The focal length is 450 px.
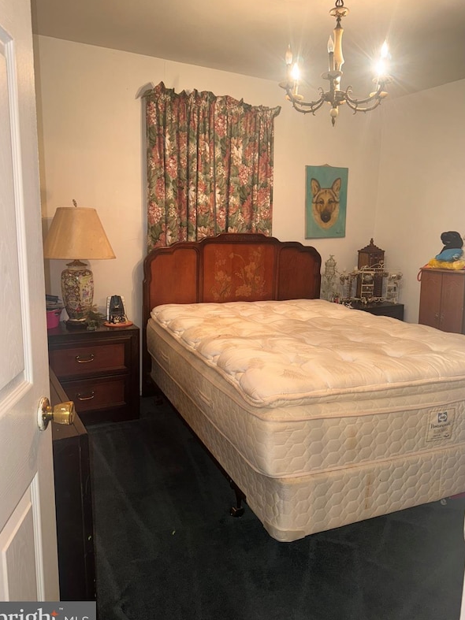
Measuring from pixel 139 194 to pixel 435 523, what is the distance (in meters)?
2.87

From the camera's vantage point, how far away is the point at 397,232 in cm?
430

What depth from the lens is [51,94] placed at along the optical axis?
10.2 feet

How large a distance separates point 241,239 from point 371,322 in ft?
4.41

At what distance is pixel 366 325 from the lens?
286 centimetres

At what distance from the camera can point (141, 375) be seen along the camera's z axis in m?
3.56

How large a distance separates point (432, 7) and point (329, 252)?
2215 millimetres

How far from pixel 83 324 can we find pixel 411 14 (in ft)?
9.11

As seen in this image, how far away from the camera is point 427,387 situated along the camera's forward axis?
6.06 ft

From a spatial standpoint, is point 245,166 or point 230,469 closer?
point 230,469

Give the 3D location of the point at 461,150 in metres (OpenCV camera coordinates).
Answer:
(1.88, -1.31, 3.64)

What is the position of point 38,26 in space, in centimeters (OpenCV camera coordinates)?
(-125, -182, 287)

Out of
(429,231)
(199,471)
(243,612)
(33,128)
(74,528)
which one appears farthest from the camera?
(429,231)

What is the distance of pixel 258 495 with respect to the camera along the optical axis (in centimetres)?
172

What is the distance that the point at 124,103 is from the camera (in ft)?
10.9

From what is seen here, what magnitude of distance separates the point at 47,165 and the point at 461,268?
313 centimetres

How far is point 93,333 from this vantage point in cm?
292

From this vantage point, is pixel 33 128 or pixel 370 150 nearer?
pixel 33 128

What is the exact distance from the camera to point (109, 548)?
185 centimetres

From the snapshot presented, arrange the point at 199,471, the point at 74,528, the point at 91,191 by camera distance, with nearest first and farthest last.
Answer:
the point at 74,528 → the point at 199,471 → the point at 91,191

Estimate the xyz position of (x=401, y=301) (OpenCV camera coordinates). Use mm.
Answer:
(1644, -85, 4339)

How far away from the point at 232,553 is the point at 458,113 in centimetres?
368

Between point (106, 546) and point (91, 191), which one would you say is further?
point (91, 191)
